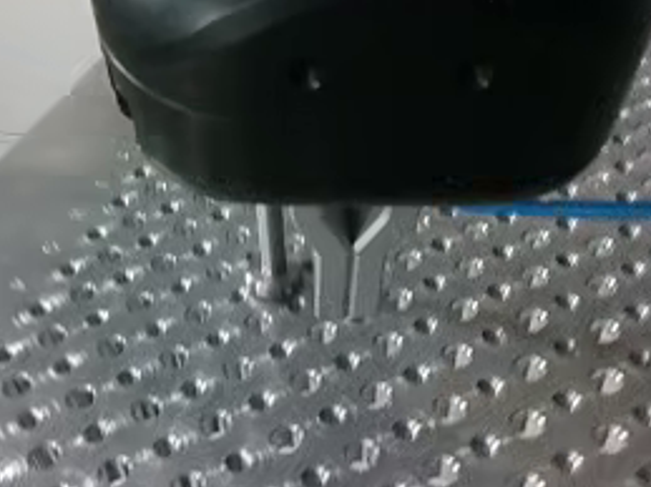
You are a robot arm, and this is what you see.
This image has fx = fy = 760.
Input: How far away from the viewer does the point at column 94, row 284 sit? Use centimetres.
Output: Looks like 24.9 cm.
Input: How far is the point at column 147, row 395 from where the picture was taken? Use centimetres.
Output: Roughly 21.2 cm from the viewpoint.
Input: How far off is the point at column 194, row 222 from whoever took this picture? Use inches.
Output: 10.8 in from the camera.
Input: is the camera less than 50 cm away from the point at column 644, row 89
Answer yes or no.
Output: yes
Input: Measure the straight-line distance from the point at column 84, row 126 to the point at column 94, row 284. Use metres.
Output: Just about 0.106 m.
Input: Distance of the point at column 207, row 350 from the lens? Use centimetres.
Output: I'd say 22.5 cm.
